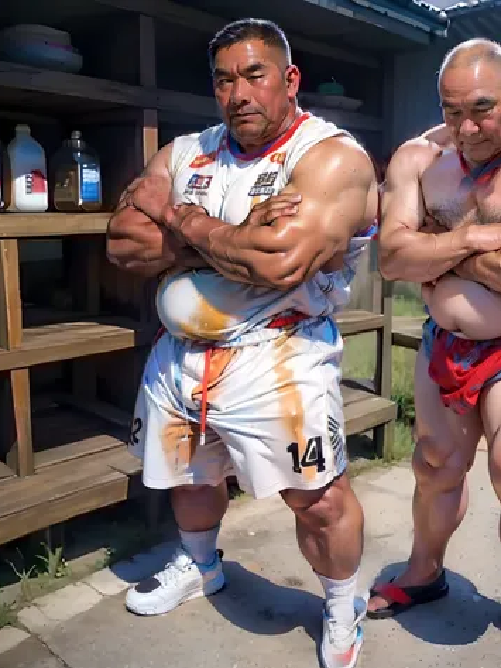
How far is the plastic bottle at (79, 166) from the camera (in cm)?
315.0
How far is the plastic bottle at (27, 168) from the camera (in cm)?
297.9
